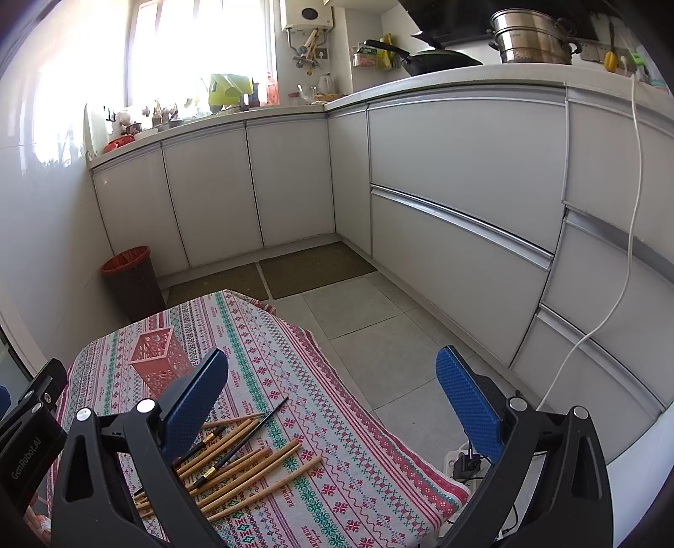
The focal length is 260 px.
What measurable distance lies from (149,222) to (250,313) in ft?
2.89

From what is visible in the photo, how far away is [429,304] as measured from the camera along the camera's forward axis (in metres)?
0.87

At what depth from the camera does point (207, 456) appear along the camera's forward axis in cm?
25.8

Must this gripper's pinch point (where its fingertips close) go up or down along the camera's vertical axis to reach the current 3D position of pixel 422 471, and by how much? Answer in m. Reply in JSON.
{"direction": "down", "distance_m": 0.208}

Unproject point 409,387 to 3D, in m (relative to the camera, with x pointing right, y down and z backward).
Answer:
(0.207, 0.293, -0.639)

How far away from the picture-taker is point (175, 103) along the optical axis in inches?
46.27

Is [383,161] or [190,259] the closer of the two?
[383,161]

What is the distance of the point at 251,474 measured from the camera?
9.66 inches

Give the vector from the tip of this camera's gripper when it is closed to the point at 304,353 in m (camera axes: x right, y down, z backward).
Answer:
(-0.051, 0.093, -0.311)

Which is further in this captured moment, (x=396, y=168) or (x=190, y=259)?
(x=190, y=259)

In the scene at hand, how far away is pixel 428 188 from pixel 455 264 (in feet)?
0.74

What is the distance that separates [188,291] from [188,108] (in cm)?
119.2

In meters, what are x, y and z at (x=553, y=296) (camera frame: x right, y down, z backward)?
(0.447, 0.036, -0.384)

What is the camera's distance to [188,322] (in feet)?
1.69

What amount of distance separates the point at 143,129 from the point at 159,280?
1.03 meters

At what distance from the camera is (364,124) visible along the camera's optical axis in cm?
85.2

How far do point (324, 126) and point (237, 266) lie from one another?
2.776ft

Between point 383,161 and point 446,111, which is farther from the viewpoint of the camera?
point 383,161

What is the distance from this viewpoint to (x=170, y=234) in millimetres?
1058

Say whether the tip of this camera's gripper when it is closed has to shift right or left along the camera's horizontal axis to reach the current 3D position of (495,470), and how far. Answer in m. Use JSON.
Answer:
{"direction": "right", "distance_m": 0.038}

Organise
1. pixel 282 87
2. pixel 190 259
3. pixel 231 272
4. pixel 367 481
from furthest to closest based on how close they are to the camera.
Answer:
1. pixel 282 87
2. pixel 231 272
3. pixel 190 259
4. pixel 367 481

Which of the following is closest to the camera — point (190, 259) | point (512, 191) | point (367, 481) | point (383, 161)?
point (367, 481)

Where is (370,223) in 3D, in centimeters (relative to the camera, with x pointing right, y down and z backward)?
(15.5, -22.7, -104.8)

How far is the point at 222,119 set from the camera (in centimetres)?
91.8

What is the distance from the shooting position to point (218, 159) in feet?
3.29

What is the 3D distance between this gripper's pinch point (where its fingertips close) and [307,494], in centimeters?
24.0

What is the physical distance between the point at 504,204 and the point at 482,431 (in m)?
0.55
